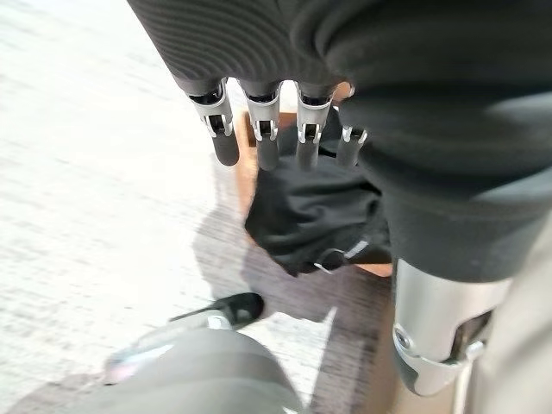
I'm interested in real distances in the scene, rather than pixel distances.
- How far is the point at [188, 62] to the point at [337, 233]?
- 13.3 in
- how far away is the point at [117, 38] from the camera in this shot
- 26.2 in
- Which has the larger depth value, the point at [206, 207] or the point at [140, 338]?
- the point at [206, 207]
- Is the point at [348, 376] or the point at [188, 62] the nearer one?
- the point at [188, 62]
